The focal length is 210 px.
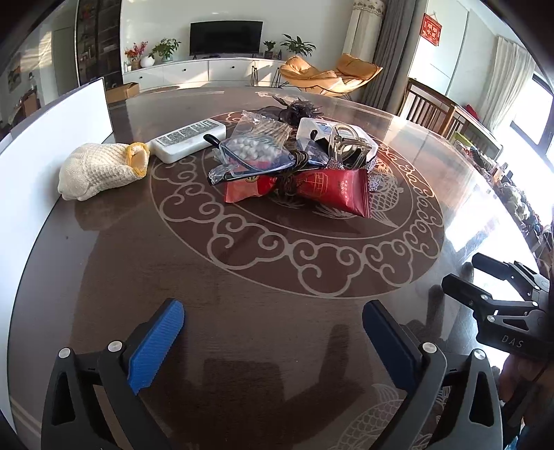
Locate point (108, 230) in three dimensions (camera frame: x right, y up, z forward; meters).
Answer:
(-0.135, 0.008, 0.139)

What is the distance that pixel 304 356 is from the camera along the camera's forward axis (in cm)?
10.8

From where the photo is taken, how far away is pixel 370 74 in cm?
136.6

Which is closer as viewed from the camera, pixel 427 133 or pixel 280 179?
pixel 280 179

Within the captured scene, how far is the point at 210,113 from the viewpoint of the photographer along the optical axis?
0.292 metres

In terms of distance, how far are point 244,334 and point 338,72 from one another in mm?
2423

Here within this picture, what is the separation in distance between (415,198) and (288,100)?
32.3 cm

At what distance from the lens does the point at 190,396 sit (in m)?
0.085

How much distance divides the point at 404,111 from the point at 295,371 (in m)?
2.693

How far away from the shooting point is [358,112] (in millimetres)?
412

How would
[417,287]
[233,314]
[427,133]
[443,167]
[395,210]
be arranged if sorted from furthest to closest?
[427,133], [443,167], [395,210], [417,287], [233,314]

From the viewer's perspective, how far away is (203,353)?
0.102 metres

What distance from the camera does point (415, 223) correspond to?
192mm

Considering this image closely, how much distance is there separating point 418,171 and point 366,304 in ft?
0.952

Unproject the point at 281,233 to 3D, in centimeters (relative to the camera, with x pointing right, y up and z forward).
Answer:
(0.7, 0.5, 15.9)

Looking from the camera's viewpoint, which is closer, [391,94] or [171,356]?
[171,356]

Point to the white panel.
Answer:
(55, 145)

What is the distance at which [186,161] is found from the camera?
0.665ft
